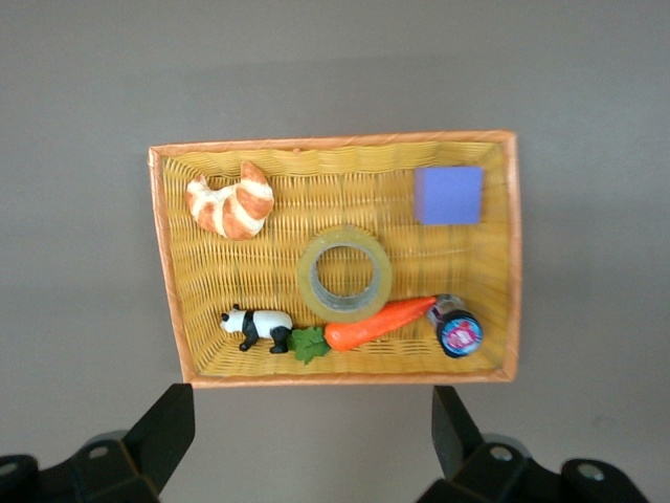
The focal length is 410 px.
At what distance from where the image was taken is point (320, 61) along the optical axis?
47.2 cm

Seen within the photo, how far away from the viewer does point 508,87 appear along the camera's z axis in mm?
471

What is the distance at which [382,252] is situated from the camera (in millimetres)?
458

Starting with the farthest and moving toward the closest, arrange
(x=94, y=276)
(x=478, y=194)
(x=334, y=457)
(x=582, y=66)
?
(x=334, y=457) → (x=94, y=276) → (x=582, y=66) → (x=478, y=194)

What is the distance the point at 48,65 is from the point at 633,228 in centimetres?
73.7

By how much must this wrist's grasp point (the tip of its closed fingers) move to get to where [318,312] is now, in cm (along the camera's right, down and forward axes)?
(-1.3, 0.4, 31.3)

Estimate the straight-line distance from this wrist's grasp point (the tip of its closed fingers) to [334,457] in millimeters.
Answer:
456

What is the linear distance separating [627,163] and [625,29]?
0.15 m

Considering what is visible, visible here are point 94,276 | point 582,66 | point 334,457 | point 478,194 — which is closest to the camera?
point 478,194

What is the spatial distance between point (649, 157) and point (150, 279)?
635 millimetres

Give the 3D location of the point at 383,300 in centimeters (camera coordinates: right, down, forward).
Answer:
(5.3, 5.1, 47.2)

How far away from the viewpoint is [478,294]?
1.625 feet

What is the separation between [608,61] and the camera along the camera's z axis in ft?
1.52

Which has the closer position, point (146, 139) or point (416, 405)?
point (146, 139)

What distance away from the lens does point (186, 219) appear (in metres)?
0.48

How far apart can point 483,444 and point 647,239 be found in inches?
20.50

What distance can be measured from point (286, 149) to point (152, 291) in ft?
0.86

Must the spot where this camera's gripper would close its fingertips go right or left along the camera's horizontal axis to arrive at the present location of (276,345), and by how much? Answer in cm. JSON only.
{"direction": "left", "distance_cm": 6.5}

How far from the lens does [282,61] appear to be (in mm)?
474

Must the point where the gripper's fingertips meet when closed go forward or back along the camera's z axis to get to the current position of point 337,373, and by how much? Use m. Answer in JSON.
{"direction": "forward", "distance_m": 0.317}

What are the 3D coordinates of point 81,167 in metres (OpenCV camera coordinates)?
(-0.322, -0.111, 0.503)

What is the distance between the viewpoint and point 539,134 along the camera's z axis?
0.48m

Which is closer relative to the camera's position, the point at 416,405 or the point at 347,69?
the point at 347,69

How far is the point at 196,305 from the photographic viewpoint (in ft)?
1.63

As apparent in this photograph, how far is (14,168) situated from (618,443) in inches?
34.21

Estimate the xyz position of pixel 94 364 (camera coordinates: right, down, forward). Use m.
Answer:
(-0.333, 0.148, 0.550)

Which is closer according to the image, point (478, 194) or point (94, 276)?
point (478, 194)
